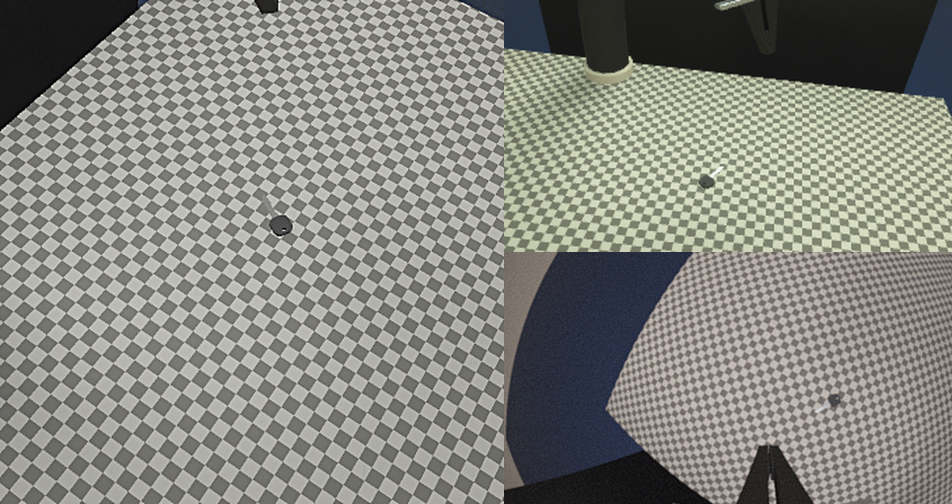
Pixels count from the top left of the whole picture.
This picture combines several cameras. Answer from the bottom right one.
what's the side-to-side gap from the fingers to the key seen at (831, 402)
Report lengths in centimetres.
right: 11.4cm
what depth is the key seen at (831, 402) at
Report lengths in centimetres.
32.0cm
